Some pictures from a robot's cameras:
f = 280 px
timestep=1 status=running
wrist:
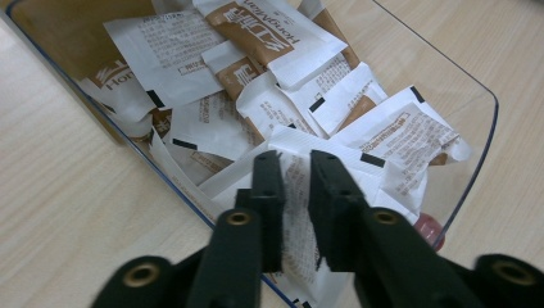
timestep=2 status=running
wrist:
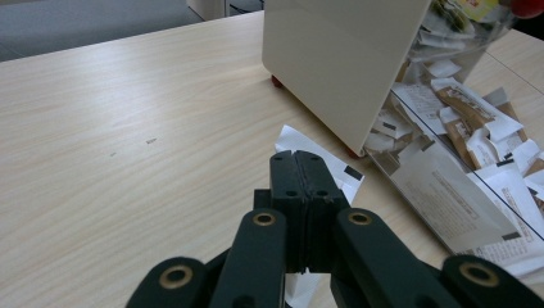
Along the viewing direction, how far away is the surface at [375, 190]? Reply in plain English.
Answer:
Estimated at 0.23 meters.
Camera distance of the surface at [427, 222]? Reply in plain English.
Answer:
Depth: 0.20 meters.
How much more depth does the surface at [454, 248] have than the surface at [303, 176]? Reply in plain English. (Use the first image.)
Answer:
Close to 0.06 meters.
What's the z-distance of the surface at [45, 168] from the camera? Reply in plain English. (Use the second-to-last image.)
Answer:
The surface at [45, 168] sits about 0.17 meters away.
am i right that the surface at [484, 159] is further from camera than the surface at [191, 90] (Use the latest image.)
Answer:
nope
